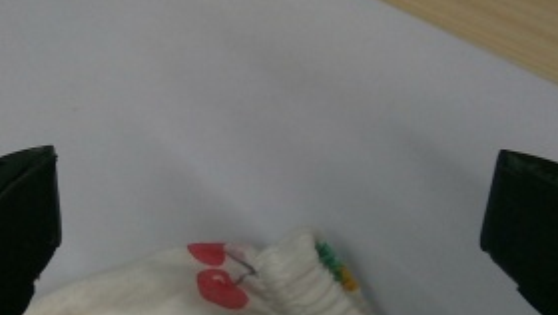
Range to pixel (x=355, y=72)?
I'd say 178 mm.

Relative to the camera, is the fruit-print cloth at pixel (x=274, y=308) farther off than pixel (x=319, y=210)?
No

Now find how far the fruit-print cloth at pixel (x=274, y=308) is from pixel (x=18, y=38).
177 mm or so.

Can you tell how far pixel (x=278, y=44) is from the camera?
It's about 187 mm away.

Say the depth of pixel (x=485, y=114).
Pixel (x=485, y=114) sits about 165 mm away.

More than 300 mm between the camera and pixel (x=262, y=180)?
No

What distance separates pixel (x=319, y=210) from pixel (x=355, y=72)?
I'd say 62 mm.

